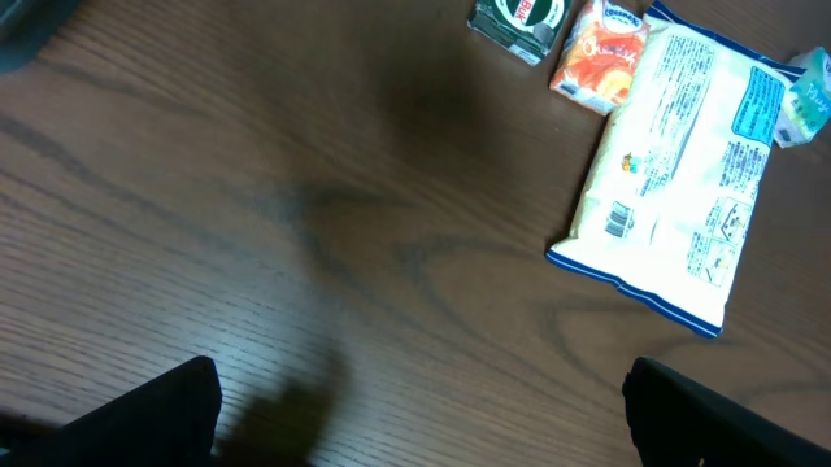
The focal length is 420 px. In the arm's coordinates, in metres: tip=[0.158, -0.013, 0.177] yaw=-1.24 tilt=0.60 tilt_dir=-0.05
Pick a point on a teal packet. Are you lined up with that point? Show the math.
Teal packet: pixel (521, 23)
Where the gripper would land if it went straight down: (345, 311)
Offset right in the picture ≈ 0.112 m
Offset up in the picture ≈ 0.199 m
Picture right, in the arm's axes = (cos(yaw), sin(yaw)) = (cos(-1.24), sin(-1.24)) = (0.325, -0.946)
Picture up, in the arm's axes = (-sin(yaw), cos(yaw)) = (0.946, 0.325)
Move = offset right × picture right + offset up × picture up = 0.112 × (0.325, -0.946) + 0.199 × (0.946, 0.325) = (0.225, -0.041) m
Target = tip + move = (0.158, -0.013) + (0.225, -0.041) = (0.383, -0.054) m
Length of the move = √(0.225² + (-0.041)²) = 0.229 m
Lined up (within 0.02 m)? 0.229 ≥ 0.02, so no
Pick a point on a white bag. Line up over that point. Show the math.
White bag: pixel (653, 241)
Where the gripper would land if it went straight down: (345, 311)
Offset right in the picture ≈ 0.208 m
Offset up in the picture ≈ 0.049 m
Picture right, in the arm's axes = (cos(yaw), sin(yaw)) = (cos(-1.24), sin(-1.24)) = (0.325, -0.946)
Picture up, in the arm's axes = (-sin(yaw), cos(yaw)) = (0.946, 0.325)
Move = offset right × picture right + offset up × picture up = 0.208 × (0.325, -0.946) + 0.049 × (0.946, 0.325) = (0.114, -0.181) m
Target = tip + move = (0.158, -0.013) + (0.114, -0.181) = (0.272, -0.194) m
Length of the move = √(0.114² + (-0.181)²) = 0.214 m
Lined up before the move (within 0.02 m)? 0.214 ≥ 0.02, so no
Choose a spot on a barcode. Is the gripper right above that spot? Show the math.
Barcode: pixel (618, 219)
Where the gripper would land if it went straight down: (345, 311)
Offset right in the picture ≈ 0.185 m
Offset up in the picture ≈ 0.064 m
Picture right, in the arm's axes = (cos(yaw), sin(yaw)) = (cos(-1.24), sin(-1.24)) = (0.325, -0.946)
Picture up, in the arm's axes = (-sin(yaw), cos(yaw)) = (0.946, 0.325)
Move = offset right × picture right + offset up × picture up = 0.185 × (0.325, -0.946) + 0.064 × (0.946, 0.325) = (0.121, -0.154) m
Target = tip + move = (0.158, -0.013) + (0.121, -0.154) = (0.279, -0.167) m
Length of the move = √(0.121² + (-0.154)²) = 0.196 m
Lined up (within 0.02 m)? 0.196 ≥ 0.02, so no
